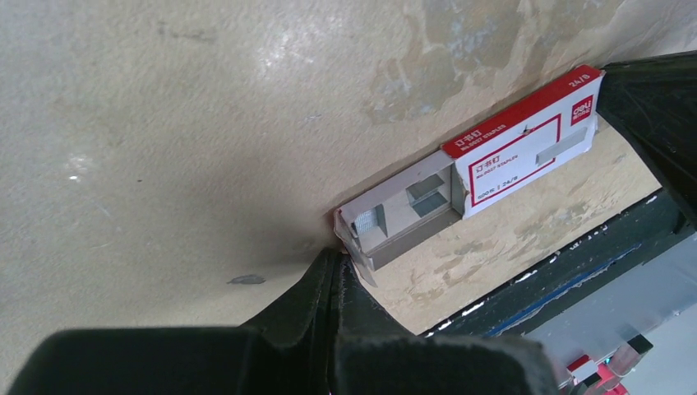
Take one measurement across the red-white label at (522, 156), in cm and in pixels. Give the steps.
Actual span ≈ 4.4 cm
Edges: (470, 187), (559, 135)
Span in the image = √((559 − 470)² + (187 − 135)²) = 103 px
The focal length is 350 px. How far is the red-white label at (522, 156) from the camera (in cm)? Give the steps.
Depth = focal length × actual span ÷ span in the image = 350 × 4.4 ÷ 103 = 15.0 cm
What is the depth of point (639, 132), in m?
0.134
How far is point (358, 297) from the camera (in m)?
0.094
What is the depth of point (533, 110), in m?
0.133
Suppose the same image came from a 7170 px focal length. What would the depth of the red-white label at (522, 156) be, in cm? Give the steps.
Depth = focal length × actual span ÷ span in the image = 7170 × 4.4 ÷ 103 = 306.3 cm
